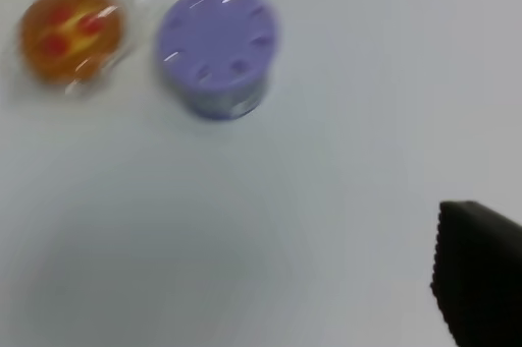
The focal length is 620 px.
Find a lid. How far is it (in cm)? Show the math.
Location: (217, 39)
Edges: (158, 39), (276, 39)
Size in the image = 276 - 158 = 118 px
Actual size: about 7.3 cm
Distance = focal length * actual size / size in the image = 620 * 7.3 / 118 = 38.4 cm
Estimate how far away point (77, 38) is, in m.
0.421
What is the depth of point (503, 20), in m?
0.433
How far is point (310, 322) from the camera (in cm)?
34.9
